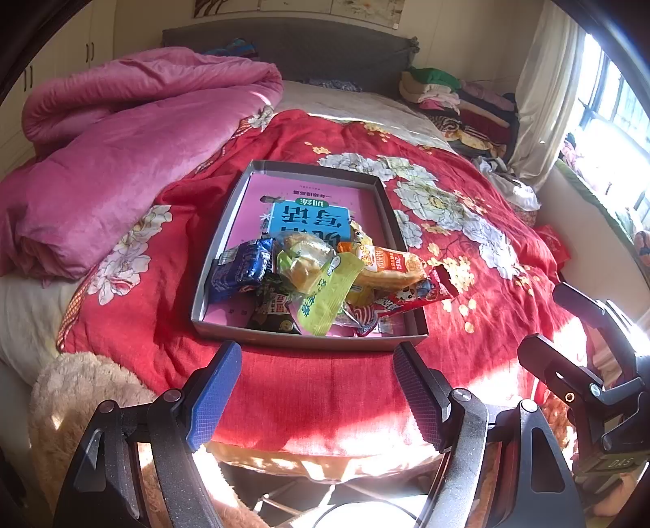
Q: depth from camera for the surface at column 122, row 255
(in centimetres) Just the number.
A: 26.6
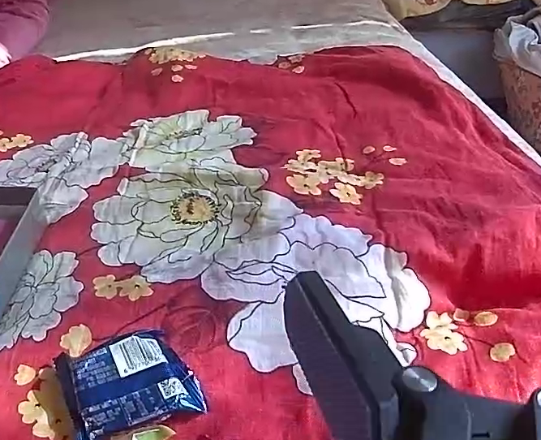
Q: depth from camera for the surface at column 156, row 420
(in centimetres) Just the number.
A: 24.2
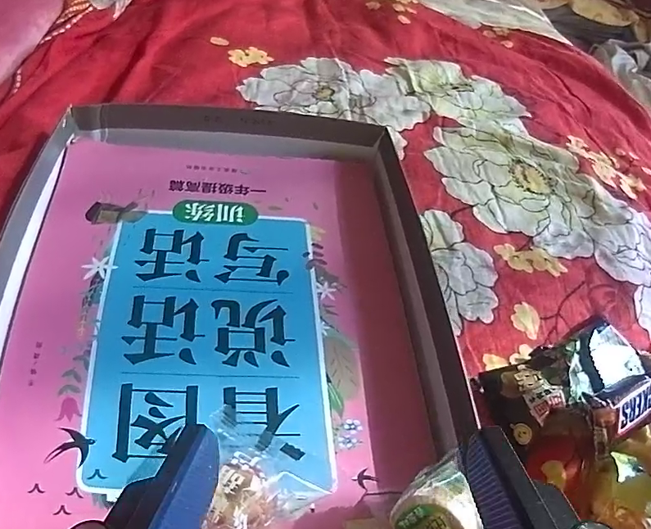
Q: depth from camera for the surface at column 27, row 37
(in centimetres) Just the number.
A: 37.9
